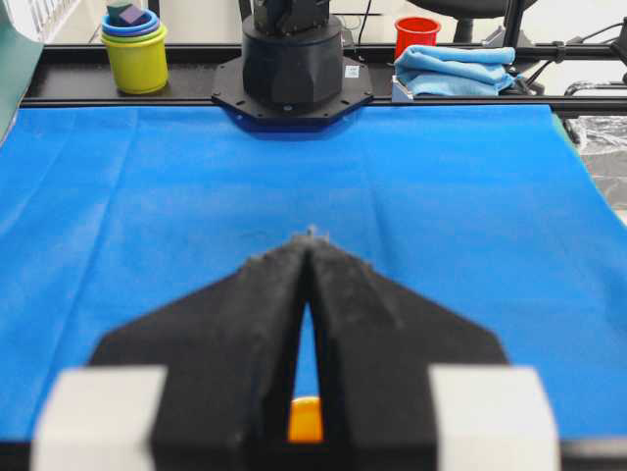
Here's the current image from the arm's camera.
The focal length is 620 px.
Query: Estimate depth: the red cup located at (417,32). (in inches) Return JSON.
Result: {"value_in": 36.7}
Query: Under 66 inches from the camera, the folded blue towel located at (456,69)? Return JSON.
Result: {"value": true}
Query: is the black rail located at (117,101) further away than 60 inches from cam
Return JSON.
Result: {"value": false}
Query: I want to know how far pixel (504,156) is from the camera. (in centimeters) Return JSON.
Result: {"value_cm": 74.4}
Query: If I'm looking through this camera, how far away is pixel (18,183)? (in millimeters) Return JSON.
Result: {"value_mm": 690}
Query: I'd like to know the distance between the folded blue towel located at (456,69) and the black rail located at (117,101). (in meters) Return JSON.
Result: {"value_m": 0.471}
